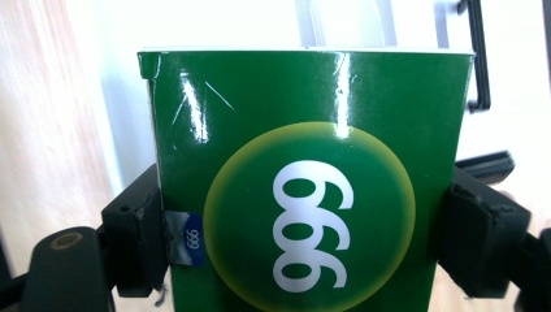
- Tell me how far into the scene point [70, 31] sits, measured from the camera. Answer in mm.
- 252 millimetres
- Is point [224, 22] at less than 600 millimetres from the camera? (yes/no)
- Yes
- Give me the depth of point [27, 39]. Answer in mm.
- 248 millimetres
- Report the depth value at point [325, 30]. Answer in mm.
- 283 millimetres
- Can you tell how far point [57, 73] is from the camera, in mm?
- 253 millimetres
